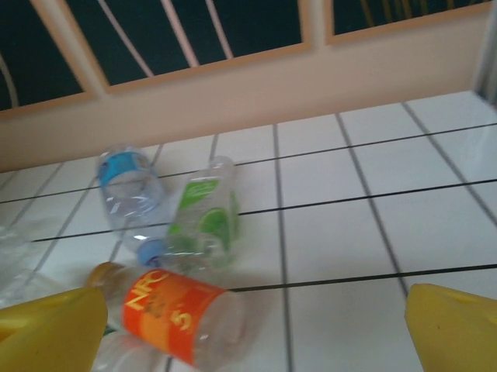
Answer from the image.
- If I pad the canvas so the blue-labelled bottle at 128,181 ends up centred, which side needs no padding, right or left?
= right
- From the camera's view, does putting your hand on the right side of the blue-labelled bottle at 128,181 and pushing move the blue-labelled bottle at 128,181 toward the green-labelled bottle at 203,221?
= no
